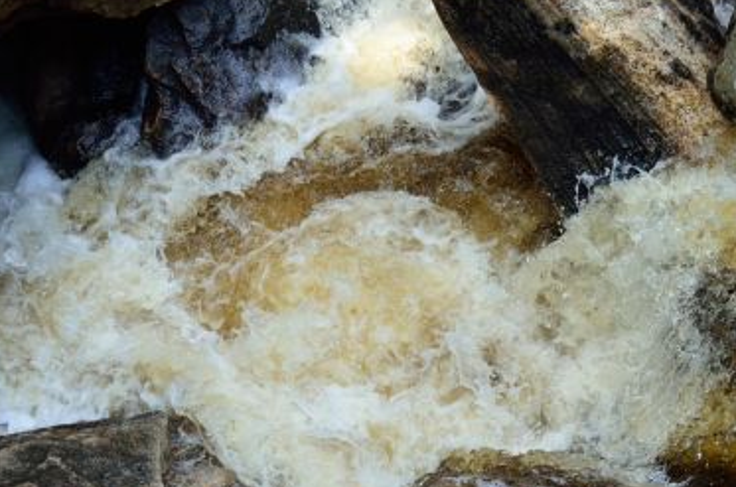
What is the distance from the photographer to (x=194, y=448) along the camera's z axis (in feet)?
16.7

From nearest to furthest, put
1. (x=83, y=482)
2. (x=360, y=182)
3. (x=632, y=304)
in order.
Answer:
(x=83, y=482) < (x=632, y=304) < (x=360, y=182)

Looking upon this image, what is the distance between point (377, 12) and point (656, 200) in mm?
2445

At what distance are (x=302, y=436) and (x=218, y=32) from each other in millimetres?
2757

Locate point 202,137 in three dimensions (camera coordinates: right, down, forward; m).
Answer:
(-1.00, -0.64, 6.89)

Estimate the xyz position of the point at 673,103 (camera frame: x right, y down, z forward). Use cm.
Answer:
(154, -70, 564)

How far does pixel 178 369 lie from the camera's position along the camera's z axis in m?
5.74

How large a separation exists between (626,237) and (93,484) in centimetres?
288

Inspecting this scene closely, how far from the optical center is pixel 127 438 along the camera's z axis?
4876 mm

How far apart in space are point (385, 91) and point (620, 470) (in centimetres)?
304

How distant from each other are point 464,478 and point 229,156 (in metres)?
2.74

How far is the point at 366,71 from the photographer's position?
706 centimetres

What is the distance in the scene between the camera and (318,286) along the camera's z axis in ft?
19.7

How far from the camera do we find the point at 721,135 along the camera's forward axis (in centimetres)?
559

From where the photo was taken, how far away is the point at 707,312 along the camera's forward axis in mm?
5169

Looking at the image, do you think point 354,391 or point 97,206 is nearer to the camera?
point 354,391

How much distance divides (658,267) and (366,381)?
1560 mm

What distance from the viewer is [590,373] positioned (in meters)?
5.46

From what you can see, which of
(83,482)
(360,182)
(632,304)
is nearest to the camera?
(83,482)

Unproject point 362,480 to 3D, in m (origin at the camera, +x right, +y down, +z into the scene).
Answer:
(-0.03, 1.11, 5.17)

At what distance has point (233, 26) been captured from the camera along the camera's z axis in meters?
6.93
